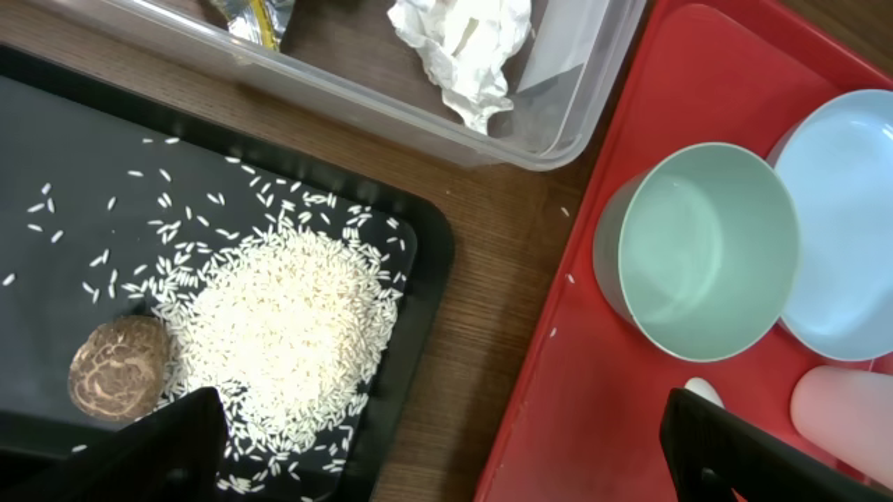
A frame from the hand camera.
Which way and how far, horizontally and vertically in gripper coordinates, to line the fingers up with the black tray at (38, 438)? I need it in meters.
0.193 to the left; 0.100 down
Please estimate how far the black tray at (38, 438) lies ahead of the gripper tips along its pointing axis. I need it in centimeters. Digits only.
8.0
